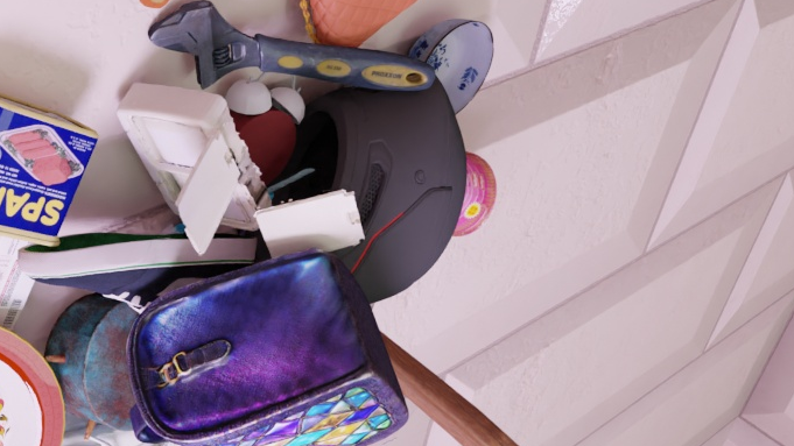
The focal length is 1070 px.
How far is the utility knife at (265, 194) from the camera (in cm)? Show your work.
Edges: (178, 231), (315, 170)
Actual size parallel to the image plane ≈ 13.5 cm
Size in pixels = √((315 − 178)² + (231 − 170)²) = 150 px
Distance from the camera = focal length × actual size ÷ size in pixels = 1070 × 13.5 ÷ 150 = 96.3 cm
